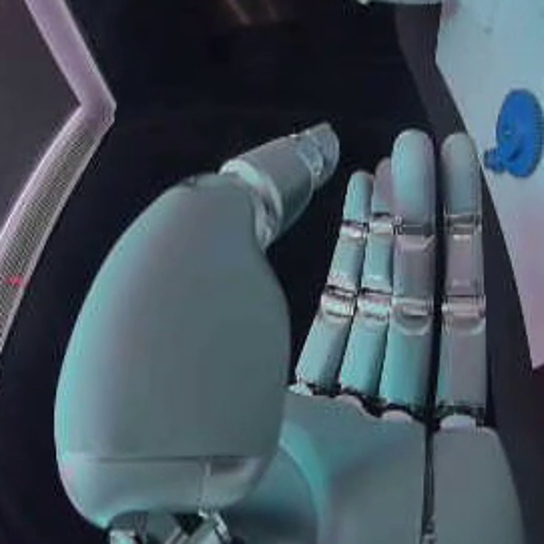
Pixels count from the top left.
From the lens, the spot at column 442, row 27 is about 28.7 centimetres away.
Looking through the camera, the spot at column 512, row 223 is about 19.1 centimetres away.
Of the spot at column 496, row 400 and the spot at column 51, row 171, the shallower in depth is the spot at column 496, row 400.
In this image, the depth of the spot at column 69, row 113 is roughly 135.6 centimetres.
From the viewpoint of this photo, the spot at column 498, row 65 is 17.1 centimetres away.
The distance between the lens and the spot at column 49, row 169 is 118.3 centimetres.
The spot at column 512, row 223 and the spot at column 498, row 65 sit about 12.5 centimetres from each other.
